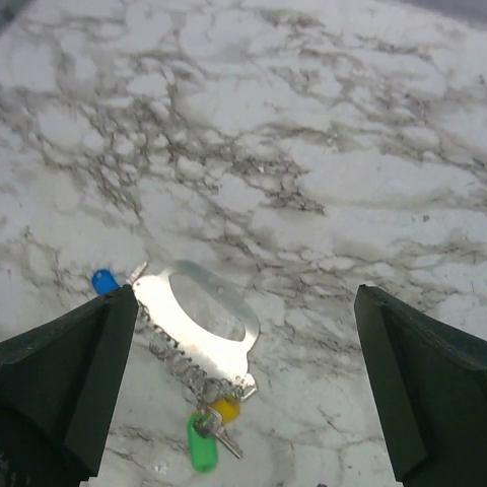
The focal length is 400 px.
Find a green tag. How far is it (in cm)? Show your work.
Position in the image: (202, 448)
Edge pixels: (189, 444), (215, 441)
Size in pixels = √((215 − 189)² + (444 − 441)²) = 26 px
True size ≈ 2.3 cm
Depth = focal length × true size ÷ size in pixels = 400 × 2.3 ÷ 26 = 35.4 cm
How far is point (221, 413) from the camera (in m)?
0.362
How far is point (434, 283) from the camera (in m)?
0.388
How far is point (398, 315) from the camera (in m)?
0.109
